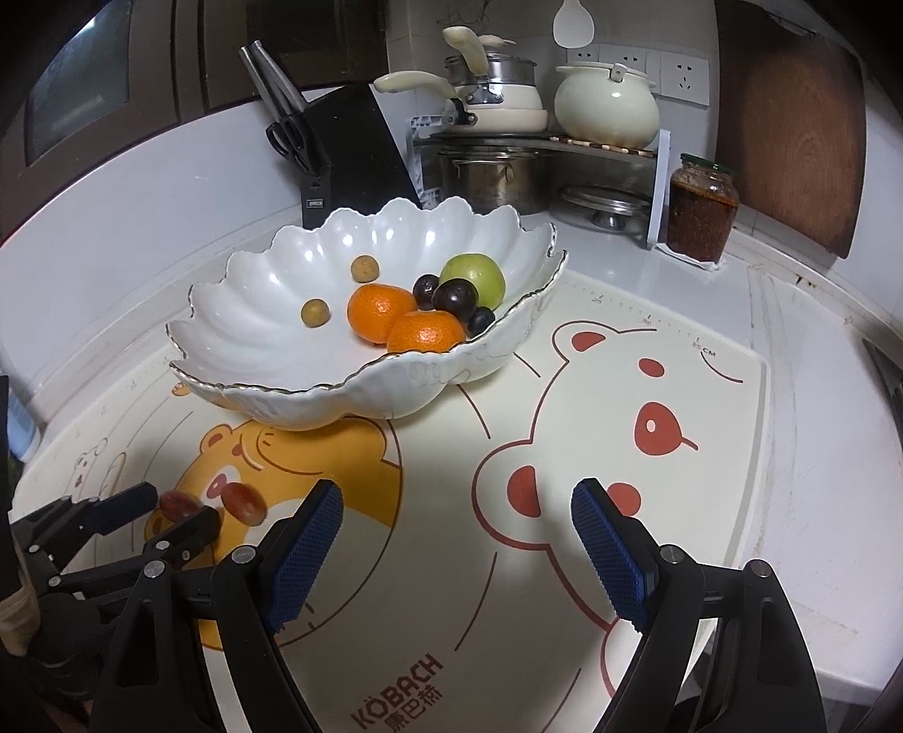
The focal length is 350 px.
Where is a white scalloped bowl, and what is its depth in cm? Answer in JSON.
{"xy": [252, 360], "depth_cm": 22.9}
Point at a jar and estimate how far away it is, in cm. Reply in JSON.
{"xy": [704, 194], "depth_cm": 30.1}
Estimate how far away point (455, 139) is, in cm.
42.9
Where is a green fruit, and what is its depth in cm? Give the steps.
Position in the image: (478, 268)
Opposite edges: (449, 261), (504, 293)
Apparent span = √((504 - 449)² + (293 - 261)²) = 64 px
Actual span ≈ 4.5 cm
Distance = focal length × actual span / apparent span = 350 × 4.5 / 64 = 24.6 cm
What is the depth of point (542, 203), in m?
0.49
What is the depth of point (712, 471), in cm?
15.4
